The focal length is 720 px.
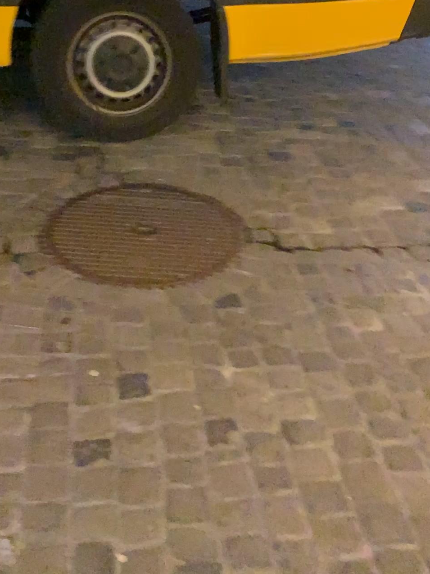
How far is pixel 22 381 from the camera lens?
183 cm

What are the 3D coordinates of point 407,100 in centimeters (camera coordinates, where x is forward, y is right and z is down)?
(374, 102, -99)

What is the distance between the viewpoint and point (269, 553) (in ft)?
4.79

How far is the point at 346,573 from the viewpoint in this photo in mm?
1432

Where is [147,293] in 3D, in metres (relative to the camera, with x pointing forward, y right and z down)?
(2.22, -0.21, 0.02)

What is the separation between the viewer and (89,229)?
2.53 metres

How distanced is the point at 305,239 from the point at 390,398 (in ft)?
2.73

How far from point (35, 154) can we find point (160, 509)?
1.87 m

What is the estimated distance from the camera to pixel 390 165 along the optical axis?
3.10 meters

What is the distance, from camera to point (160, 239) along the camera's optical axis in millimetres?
2501

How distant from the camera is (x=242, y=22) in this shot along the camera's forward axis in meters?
3.03

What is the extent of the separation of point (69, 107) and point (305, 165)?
1.08m

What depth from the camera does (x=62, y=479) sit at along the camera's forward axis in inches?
62.3

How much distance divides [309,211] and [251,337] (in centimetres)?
83

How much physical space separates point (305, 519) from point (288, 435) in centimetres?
24

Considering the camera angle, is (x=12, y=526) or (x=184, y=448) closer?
(x=12, y=526)

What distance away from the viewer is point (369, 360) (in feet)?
6.52

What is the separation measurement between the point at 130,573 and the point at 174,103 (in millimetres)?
2182

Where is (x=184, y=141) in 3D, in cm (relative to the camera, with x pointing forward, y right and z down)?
(317, -14, -65)
